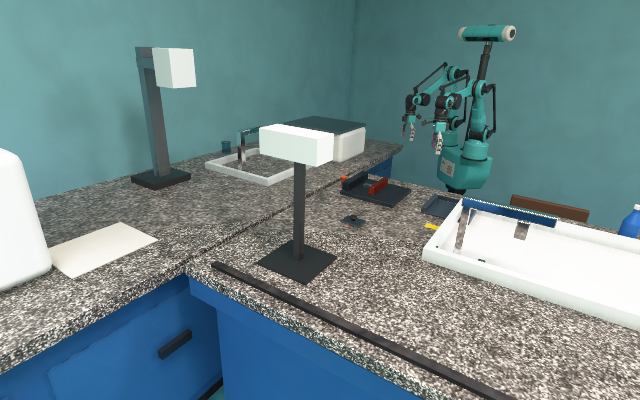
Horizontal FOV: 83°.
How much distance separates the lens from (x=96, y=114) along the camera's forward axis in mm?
2282

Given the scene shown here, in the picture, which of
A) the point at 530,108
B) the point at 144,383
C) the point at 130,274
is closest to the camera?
the point at 130,274

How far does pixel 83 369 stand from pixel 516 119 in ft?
14.104

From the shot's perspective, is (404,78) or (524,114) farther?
(404,78)

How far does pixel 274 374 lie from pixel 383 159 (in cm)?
197.9

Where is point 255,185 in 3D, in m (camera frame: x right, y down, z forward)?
(-0.389, -0.088, 2.169)

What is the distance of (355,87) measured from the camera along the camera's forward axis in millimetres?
4881

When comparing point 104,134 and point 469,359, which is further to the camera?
point 104,134

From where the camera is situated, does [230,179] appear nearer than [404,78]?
Yes

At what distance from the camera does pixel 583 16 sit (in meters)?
3.398

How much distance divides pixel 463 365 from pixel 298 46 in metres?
3.559

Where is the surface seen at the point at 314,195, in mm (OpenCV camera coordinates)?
(-31, -25, 2031)

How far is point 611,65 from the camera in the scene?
339.8 cm

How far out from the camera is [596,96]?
3.529 m

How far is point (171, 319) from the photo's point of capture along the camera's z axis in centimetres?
149.9

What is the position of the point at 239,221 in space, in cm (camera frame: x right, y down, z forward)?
(-38.6, 10.3, 172.2)

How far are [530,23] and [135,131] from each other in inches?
150.69

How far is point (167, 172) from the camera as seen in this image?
216.3 cm

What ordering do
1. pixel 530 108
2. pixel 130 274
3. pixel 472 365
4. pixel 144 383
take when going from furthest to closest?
1. pixel 530 108
2. pixel 144 383
3. pixel 130 274
4. pixel 472 365

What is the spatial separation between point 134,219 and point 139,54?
0.868 metres

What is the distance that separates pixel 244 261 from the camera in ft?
4.557

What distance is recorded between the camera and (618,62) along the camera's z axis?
3365 mm
